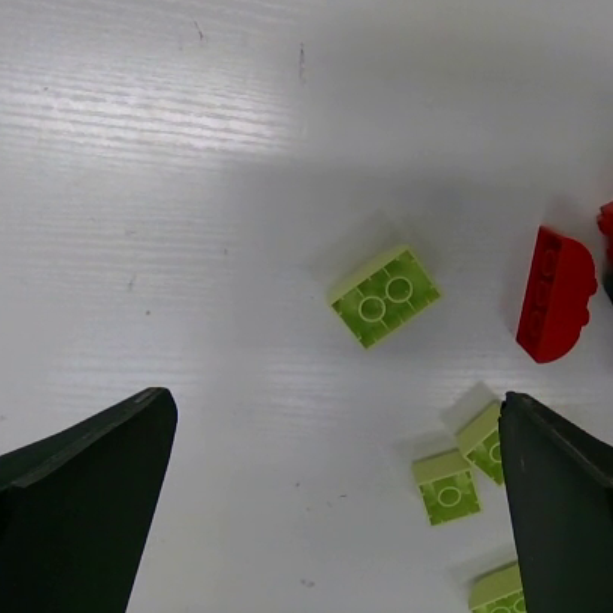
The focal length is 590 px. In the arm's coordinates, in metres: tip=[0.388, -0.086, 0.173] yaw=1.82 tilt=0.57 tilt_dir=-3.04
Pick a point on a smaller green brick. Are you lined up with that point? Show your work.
Smaller green brick: at (443, 476)
Spot straight below the gripper: (311, 274)
Offset right in the image ≈ 0.069 m
Offset up in the image ≈ -0.109 m
Image right, in the arm's axes = (cos(yaw), sin(yaw)) = (cos(1.82), sin(1.82)) = (-0.247, 0.969)
Image up, in the arm's axes = (-sin(yaw), cos(yaw)) = (-0.969, -0.247)
Move = offset right × image right + offset up × image up = 0.069 × (-0.247, 0.969) + (-0.109) × (-0.969, -0.247) = (0.089, 0.094) m
Target = tip + move = (0.388, -0.086) + (0.089, 0.094) = (0.477, 0.008) m
Distance to move = √(0.089² + 0.094²) = 0.129 m
Lined up (within 0.02 m)? 0.129 ≥ 0.02, so no
